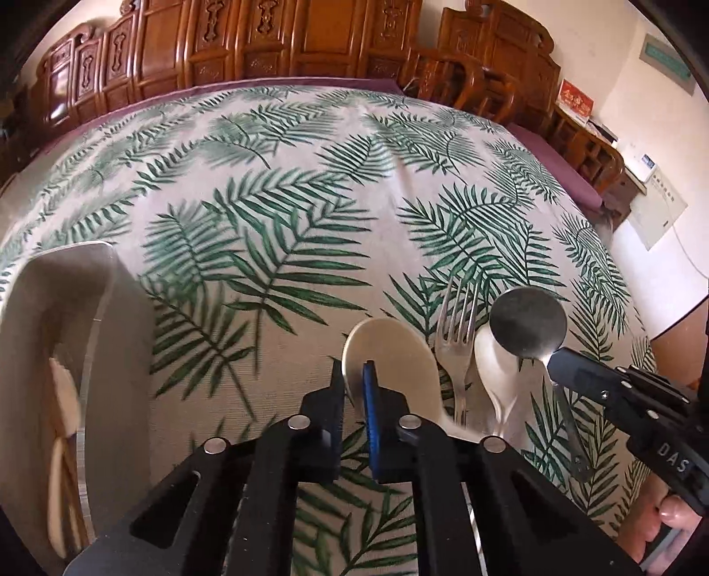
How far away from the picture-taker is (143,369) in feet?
0.364

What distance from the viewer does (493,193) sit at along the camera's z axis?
265 mm

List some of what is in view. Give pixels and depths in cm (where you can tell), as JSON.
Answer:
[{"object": "metal fork", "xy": [456, 356], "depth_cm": 15.3}, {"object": "smaller cream spoon", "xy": [496, 367], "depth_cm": 13.7}, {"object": "grey metal tray", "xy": [102, 310]}, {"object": "leaf-print tablecloth", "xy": [288, 212], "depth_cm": 19.2}, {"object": "large cream spoon", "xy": [394, 354], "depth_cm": 13.1}, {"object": "cream fork", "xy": [66, 398]}]

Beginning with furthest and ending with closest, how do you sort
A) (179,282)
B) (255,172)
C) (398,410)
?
(255,172)
(179,282)
(398,410)

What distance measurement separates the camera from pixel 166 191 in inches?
7.55

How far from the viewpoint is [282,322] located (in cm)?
14.9

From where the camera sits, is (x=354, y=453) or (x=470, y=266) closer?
(x=354, y=453)

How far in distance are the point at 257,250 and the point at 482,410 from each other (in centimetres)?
17.4

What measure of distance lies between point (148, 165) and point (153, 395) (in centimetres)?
25.6

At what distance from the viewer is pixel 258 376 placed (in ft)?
0.431

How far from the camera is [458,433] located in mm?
124

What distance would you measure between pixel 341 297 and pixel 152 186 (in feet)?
0.720

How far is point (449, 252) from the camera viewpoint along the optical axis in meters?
0.200

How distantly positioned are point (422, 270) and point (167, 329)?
170 millimetres

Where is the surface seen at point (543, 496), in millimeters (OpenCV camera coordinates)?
(48, 49, 42)

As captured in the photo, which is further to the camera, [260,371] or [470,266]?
[470,266]

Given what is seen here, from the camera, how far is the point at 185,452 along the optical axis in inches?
4.04

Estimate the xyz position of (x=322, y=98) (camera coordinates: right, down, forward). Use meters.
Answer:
(-0.050, -0.325, 0.346)
